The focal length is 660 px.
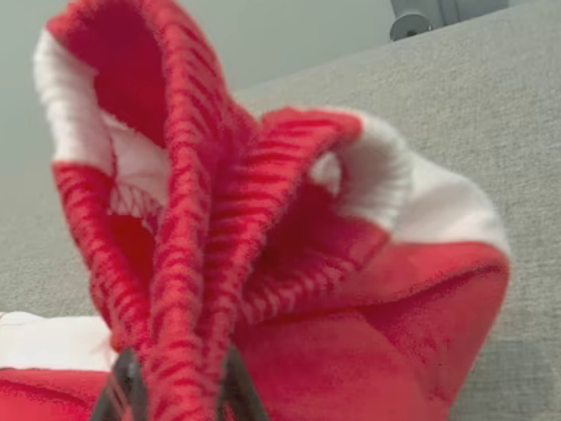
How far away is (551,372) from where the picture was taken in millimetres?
178

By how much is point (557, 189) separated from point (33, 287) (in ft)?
0.716

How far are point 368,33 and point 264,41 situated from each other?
0.097m

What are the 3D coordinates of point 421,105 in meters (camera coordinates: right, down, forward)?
(0.056, -0.042, 0.297)

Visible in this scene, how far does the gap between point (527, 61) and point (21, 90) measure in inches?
24.26

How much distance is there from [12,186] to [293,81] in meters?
0.190

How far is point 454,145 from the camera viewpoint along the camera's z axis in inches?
10.37

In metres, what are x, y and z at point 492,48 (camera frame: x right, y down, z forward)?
(0.088, -0.067, 0.315)

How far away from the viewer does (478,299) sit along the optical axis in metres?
0.150

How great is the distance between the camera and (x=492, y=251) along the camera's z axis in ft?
0.495

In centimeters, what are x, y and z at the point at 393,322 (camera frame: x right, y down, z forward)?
(2.3, 2.4, 14.3)

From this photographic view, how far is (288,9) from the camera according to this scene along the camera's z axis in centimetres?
65.4

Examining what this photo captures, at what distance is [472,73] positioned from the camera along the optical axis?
0.990 feet

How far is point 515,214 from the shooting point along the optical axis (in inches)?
8.85

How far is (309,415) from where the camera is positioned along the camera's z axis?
0.407 feet

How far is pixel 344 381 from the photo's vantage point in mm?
131
